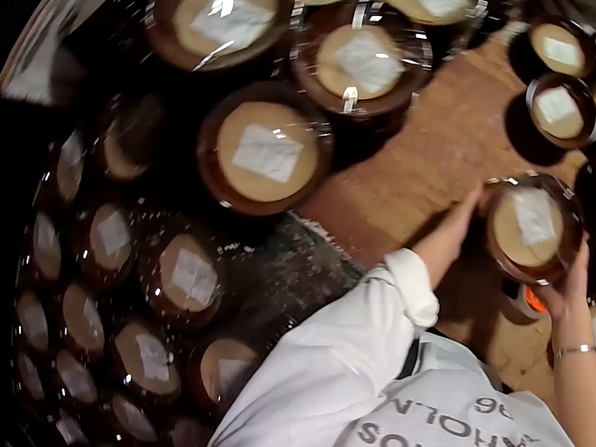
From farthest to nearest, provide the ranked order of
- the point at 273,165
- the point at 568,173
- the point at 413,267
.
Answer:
the point at 568,173
the point at 273,165
the point at 413,267

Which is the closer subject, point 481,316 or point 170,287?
point 170,287

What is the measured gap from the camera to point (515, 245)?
14.78 inches

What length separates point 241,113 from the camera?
378mm

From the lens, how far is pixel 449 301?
0.539 meters

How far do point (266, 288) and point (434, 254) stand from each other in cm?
30.1

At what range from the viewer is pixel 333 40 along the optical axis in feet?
1.177

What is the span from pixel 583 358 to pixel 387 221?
1.249 feet

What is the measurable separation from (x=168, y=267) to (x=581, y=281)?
54.8 cm

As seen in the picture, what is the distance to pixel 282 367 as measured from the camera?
249 mm

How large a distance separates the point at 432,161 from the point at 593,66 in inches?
15.85

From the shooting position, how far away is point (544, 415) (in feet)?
0.721

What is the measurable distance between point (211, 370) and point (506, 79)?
693mm

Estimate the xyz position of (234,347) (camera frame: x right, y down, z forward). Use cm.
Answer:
(-8.7, 15.4, 41.4)

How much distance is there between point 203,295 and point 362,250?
0.281m

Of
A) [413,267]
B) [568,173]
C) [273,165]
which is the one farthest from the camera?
[568,173]

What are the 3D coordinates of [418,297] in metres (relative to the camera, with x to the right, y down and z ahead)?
(0.124, 0.076, 0.332)

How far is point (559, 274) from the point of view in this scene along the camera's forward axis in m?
0.344

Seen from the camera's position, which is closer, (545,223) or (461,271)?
(545,223)

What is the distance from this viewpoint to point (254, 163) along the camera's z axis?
1.326ft

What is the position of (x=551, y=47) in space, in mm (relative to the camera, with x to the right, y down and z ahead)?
(440, -361, 451)

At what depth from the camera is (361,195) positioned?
576mm
